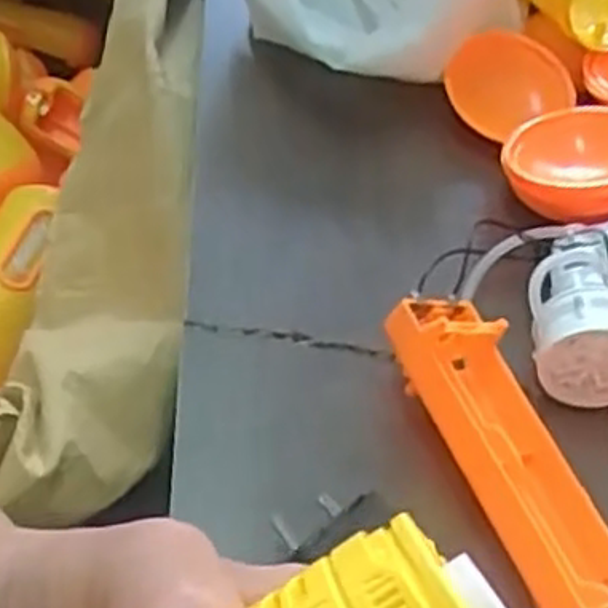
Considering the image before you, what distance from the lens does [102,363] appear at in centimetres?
38.6

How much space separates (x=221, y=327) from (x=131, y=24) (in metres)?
0.211

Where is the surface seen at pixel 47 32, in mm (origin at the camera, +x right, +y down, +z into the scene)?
(-178, -188, 714)

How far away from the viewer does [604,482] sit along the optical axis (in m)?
0.338

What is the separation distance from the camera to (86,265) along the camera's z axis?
0.450 metres

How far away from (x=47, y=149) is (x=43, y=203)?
0.415ft

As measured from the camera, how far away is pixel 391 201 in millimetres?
401

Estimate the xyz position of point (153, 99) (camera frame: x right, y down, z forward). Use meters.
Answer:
(-0.067, -0.092, 0.465)

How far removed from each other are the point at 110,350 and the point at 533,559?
18.0 centimetres

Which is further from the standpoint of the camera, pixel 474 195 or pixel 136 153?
pixel 136 153

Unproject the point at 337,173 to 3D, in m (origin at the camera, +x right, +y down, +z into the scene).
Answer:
(0.013, -0.051, 0.407)

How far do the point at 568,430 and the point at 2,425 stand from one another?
19.1 centimetres

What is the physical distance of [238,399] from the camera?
1.184 feet

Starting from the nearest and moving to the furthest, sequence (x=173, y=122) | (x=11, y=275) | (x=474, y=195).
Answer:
(x=474, y=195)
(x=173, y=122)
(x=11, y=275)

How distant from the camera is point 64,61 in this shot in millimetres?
710

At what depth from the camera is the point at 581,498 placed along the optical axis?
1.018ft

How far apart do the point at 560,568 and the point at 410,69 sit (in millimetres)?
217

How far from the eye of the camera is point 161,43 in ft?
1.584

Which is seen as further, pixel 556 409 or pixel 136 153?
pixel 136 153

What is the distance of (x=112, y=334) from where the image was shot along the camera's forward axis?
1.345ft

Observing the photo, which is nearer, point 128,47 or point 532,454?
point 532,454

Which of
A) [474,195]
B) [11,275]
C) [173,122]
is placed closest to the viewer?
[474,195]
